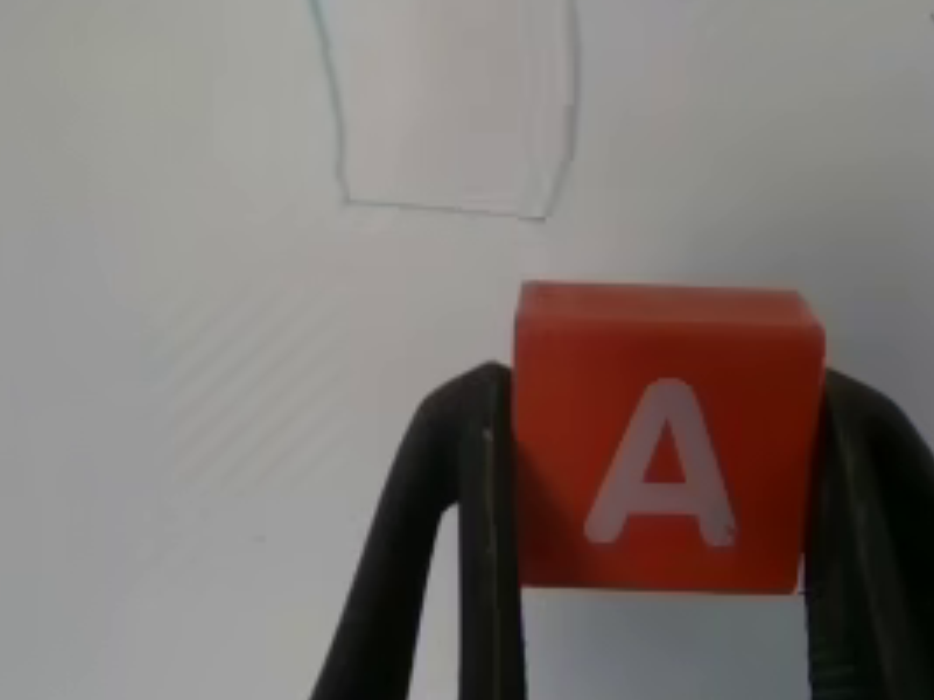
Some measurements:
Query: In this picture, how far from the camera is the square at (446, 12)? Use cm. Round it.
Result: 21 cm
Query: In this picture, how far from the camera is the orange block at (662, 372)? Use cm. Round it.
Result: 11 cm
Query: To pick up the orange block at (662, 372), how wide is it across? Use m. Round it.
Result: 0.03 m
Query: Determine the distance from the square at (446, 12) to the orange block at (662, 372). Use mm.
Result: 126 mm
